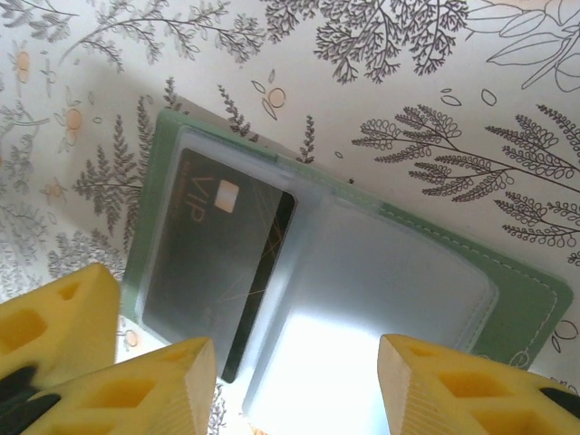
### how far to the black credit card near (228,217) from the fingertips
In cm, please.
6.1

